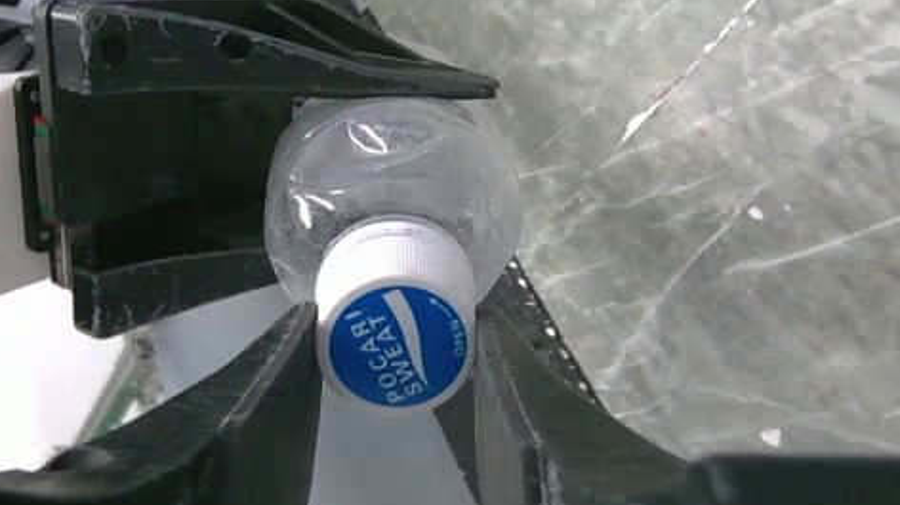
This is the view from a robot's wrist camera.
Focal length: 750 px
width of the white cap in scene = 28 mm
width of the bottle in scene = 60 mm
